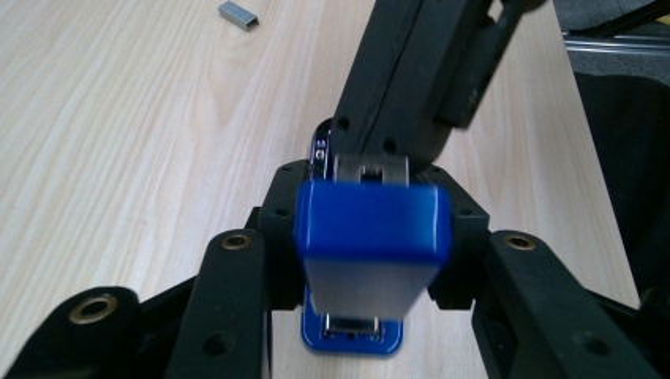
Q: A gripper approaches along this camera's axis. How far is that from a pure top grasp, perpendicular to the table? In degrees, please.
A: 29°
